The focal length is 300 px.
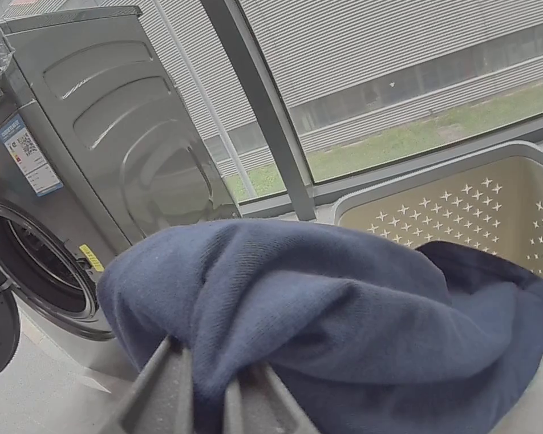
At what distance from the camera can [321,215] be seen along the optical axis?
1099mm

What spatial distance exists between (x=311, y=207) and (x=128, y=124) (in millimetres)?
750

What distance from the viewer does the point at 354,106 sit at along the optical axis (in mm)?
996

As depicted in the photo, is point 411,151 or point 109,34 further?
point 411,151

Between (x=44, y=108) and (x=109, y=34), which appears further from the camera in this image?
(x=109, y=34)

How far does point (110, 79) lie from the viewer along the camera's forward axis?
407mm

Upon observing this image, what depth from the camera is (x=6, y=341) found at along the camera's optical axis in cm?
56.3

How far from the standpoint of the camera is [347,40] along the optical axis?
33.94 inches

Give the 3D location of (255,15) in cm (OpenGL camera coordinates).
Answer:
(-2.4, 64.6, -83.0)

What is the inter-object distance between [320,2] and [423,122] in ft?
1.783

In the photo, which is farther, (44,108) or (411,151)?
(411,151)

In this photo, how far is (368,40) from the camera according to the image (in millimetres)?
857

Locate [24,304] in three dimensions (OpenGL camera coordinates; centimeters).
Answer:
(-65.6, -27.3, -63.2)

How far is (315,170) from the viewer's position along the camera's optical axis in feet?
3.806

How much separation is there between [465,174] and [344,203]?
221 mm

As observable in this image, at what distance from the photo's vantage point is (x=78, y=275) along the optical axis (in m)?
0.445

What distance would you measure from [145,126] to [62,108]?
174 millimetres

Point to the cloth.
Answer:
(336, 313)
